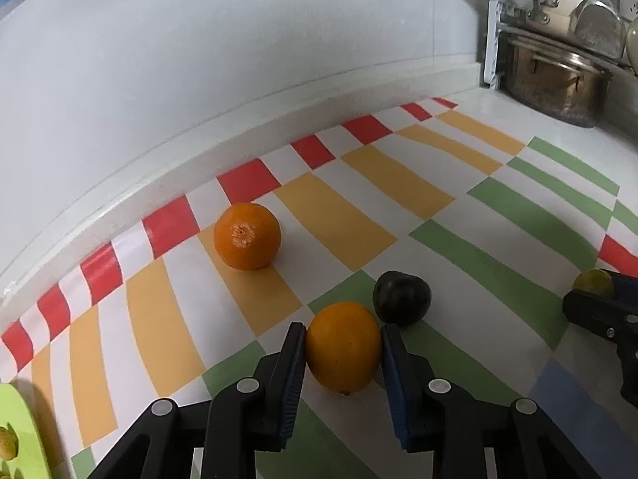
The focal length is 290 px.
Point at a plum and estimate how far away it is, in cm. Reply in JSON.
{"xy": [401, 298], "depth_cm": 12.9}
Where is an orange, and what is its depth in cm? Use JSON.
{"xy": [343, 346], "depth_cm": 10.3}
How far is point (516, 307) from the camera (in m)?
0.140
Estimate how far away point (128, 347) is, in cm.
14.2
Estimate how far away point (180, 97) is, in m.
0.180
